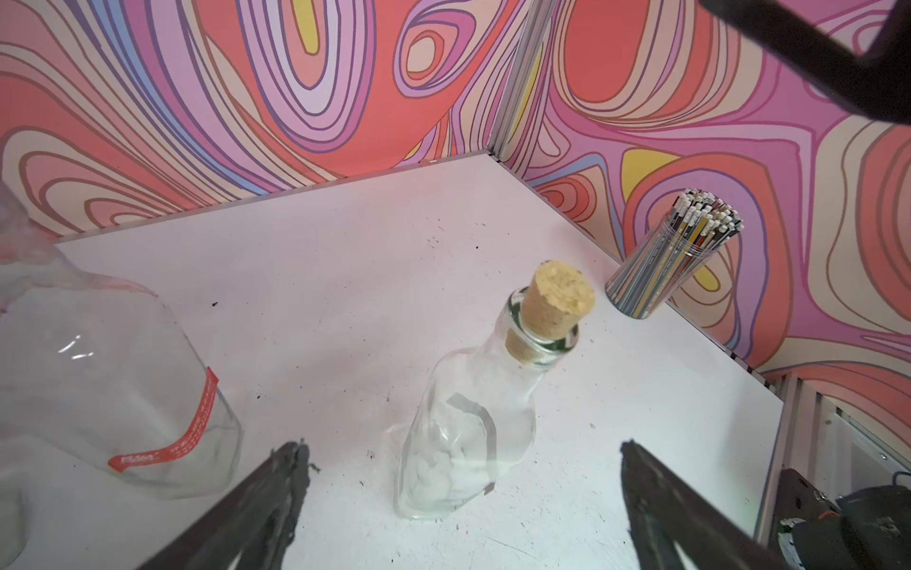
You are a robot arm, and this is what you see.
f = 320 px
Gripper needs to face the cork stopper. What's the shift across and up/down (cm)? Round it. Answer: Right by 3cm, up by 4cm
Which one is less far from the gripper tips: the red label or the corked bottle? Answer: The corked bottle
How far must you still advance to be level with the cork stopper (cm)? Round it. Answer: 3cm
